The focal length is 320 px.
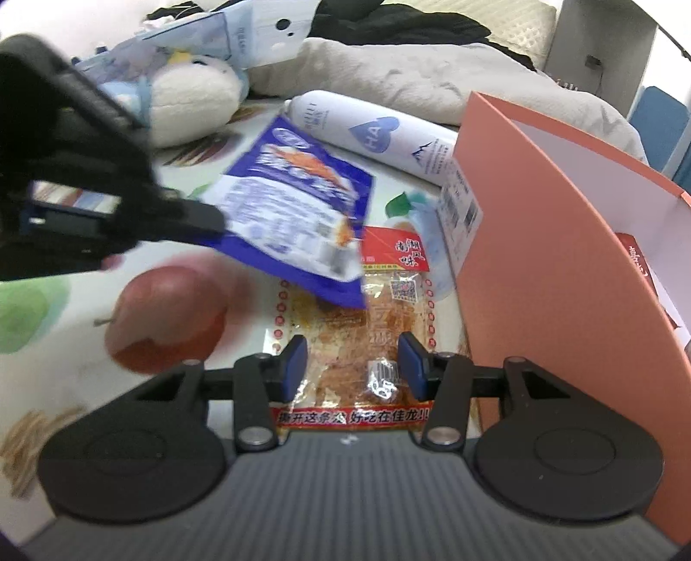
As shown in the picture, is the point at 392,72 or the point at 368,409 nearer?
the point at 368,409

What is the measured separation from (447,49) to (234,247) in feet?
2.13

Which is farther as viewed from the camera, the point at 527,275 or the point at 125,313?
the point at 125,313

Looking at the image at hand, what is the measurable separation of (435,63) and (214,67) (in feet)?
1.29

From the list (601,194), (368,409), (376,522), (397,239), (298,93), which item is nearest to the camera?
(376,522)

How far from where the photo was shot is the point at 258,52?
336 mm

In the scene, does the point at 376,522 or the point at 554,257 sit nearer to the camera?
the point at 376,522

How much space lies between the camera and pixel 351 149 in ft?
1.10

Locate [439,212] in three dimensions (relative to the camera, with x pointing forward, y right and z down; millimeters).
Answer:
(279, 80, -49)

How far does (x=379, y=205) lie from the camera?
11.07 inches

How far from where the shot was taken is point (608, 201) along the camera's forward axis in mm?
264

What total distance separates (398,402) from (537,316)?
7.3cm

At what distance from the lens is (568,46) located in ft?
4.15

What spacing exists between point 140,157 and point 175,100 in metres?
0.23

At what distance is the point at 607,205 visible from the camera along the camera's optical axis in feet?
0.88

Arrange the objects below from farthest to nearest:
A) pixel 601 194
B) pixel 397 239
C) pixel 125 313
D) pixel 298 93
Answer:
pixel 298 93 > pixel 601 194 > pixel 397 239 > pixel 125 313

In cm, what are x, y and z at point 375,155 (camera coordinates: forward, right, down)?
(32.1, 2.6, -11.7)

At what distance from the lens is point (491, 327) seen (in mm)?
161

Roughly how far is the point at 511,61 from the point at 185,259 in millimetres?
845

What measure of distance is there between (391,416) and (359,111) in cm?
29.7

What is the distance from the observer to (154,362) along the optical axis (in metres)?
0.15

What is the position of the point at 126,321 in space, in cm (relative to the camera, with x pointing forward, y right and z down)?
(16.5, -14.2, 3.5)

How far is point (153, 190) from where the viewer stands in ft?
0.37
